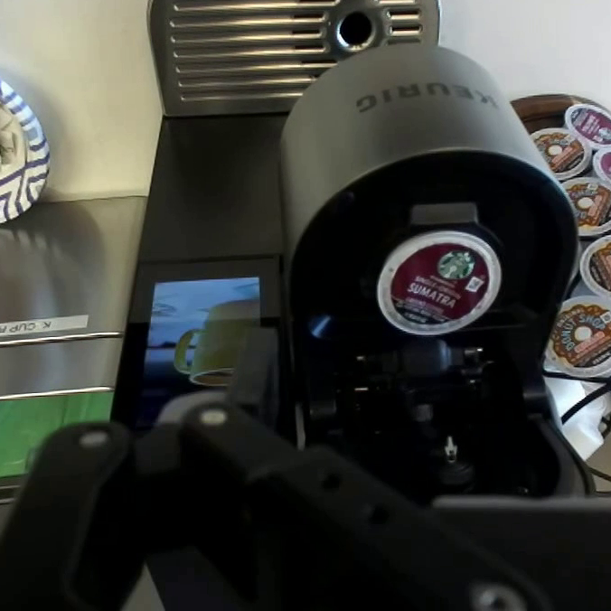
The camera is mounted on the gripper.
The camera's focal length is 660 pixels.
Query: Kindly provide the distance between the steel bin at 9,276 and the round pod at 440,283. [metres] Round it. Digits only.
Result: 0.37
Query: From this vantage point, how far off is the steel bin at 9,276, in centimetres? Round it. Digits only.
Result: 50
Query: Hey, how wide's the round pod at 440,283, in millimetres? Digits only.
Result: 50
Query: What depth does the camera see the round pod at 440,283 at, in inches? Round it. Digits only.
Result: 10
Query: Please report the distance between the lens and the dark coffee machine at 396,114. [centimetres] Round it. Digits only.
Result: 25
